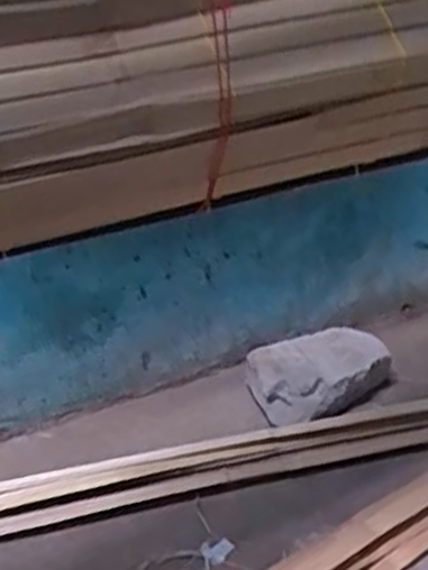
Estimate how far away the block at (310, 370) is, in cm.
116.1
